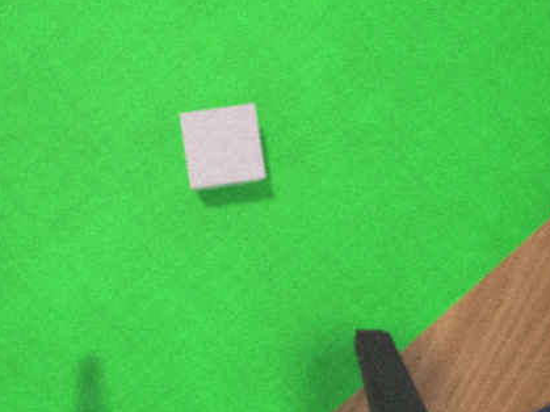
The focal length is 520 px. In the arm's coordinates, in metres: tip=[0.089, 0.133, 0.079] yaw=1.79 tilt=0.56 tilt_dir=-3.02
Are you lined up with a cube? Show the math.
Cube: at (222, 147)
Where the gripper would land: (188, 290)
Offset right in the image: about 0.013 m
Offset up in the image: about 0.051 m
Image right, in the arm's axes = (cos(yaw), sin(yaw)) = (cos(1.79), sin(1.79)) = (-0.217, 0.976)
Image up, in the arm's axes = (-sin(yaw), cos(yaw)) = (-0.976, -0.217)
Move = offset right * image right + offset up * image up = 0.013 * (-0.217, 0.976) + 0.051 * (-0.976, -0.217) = (-0.053, 0.002) m
New position = tip + move = (0.089, 0.133) + (-0.053, 0.002) = (0.036, 0.135) m
Distance to move = sqrt((-0.053)^2 + 0.002^2) = 0.053 m
Lined up (within 0.02 m)? 0.053 >= 0.02, so no
